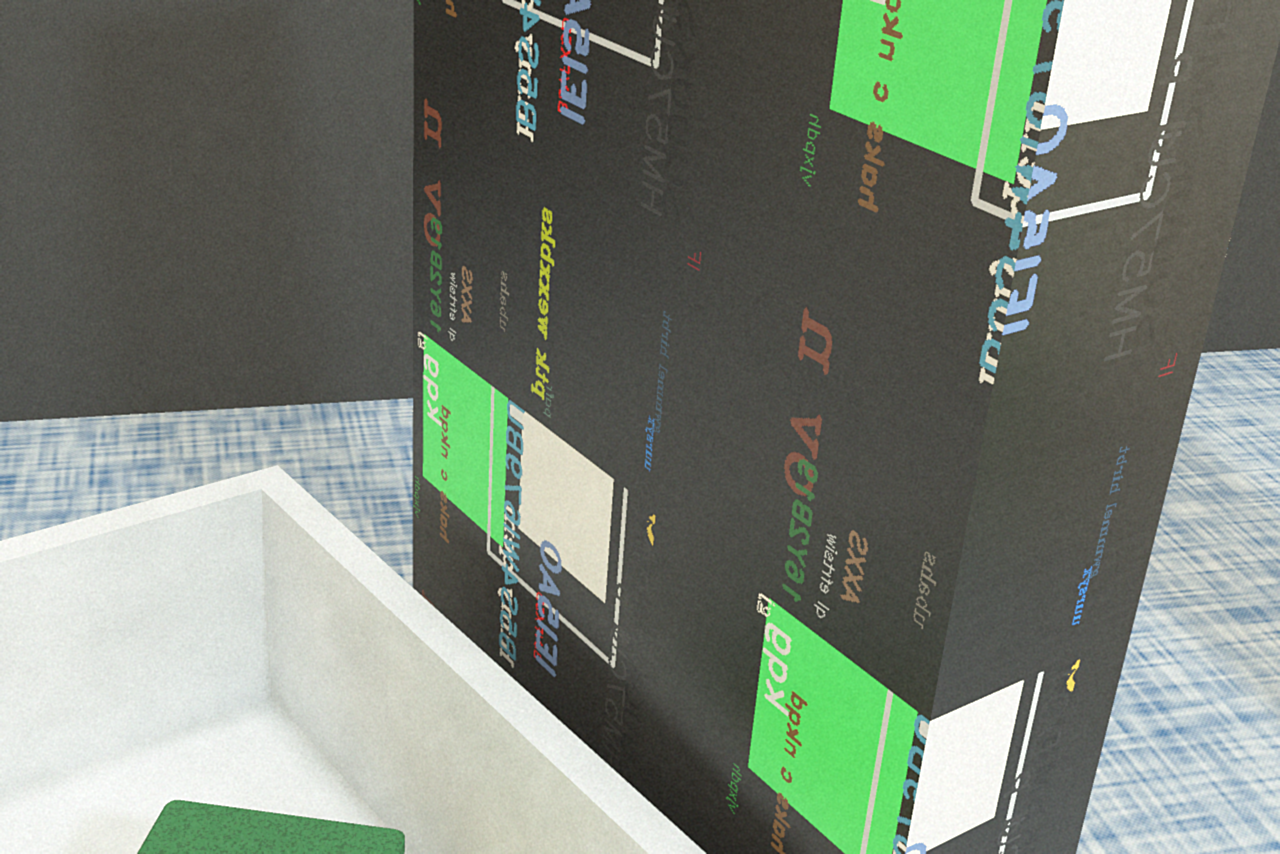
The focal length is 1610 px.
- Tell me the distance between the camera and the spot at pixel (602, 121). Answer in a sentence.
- I'd estimate 0.322 m.
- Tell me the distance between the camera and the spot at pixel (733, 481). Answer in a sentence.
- I'd estimate 0.312 m.
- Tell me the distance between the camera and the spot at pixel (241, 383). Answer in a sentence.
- I'd estimate 0.650 m.
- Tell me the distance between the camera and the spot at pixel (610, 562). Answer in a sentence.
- I'd estimate 0.358 m.
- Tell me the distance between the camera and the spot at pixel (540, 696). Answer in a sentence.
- I'd estimate 0.400 m.
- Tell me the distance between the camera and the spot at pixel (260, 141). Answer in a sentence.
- I'd estimate 0.606 m.
